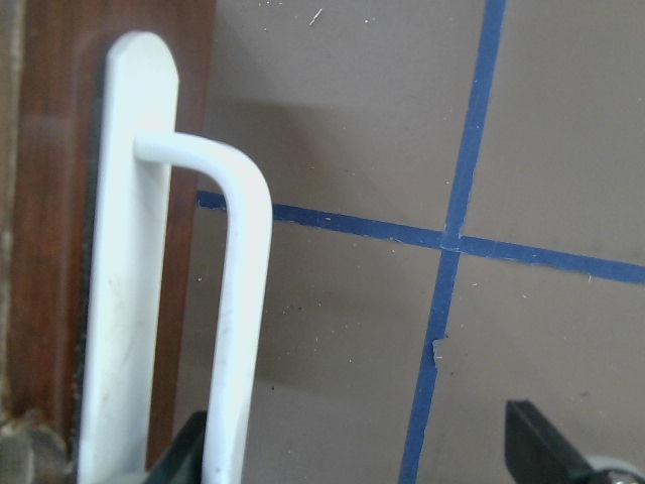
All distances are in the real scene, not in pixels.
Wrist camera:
Input: Please compute the straight-line distance between the spot at pixel [623, 107] and the spot at pixel [245, 111].
Output: Around 195 millimeters, point to point.
Input: Give me the range from the camera to the spot at pixel [8, 285].
Output: About 104 millimeters.
Input: What is the distance between the camera and the spot at pixel [623, 107]?
Output: About 230 millimeters from the camera.
Input: Looking at this photo, what's the depth of the spot at pixel [371, 197]?
Output: The camera is 256 millimeters from the spot at pixel [371, 197].
Input: How far away does the spot at pixel [532, 420] sit from the point where this was shot?
Output: Looks like 129 millimeters.
Input: The spot at pixel [545, 156] and the spot at pixel [96, 230]: which one is nearer to the camera?
Output: It's the spot at pixel [96, 230].
Input: How far from the camera would you say the spot at pixel [245, 111] is?
Output: Roughly 264 millimeters.
